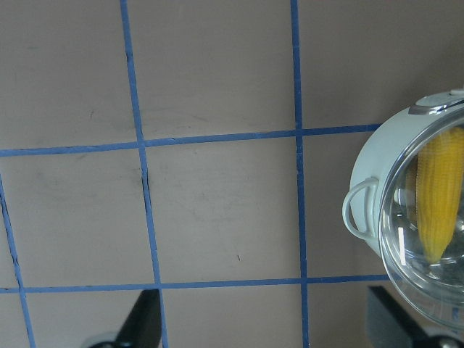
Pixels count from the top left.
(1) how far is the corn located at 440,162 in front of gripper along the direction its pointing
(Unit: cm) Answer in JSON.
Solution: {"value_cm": 25}
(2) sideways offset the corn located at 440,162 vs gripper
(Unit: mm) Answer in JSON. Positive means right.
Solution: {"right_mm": 236}
